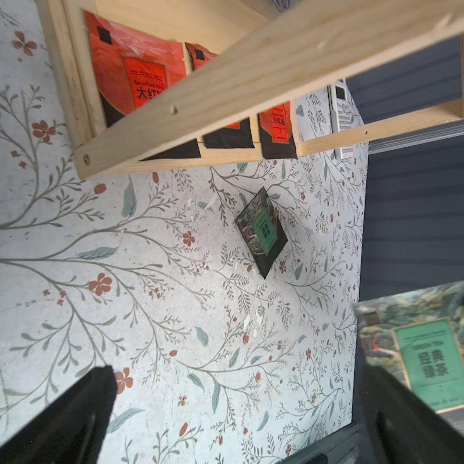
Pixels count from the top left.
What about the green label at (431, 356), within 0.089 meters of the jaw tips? No.
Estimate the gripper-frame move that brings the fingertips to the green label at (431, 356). 0.126 meters to the right / 0.054 meters down / 0.052 meters forward.
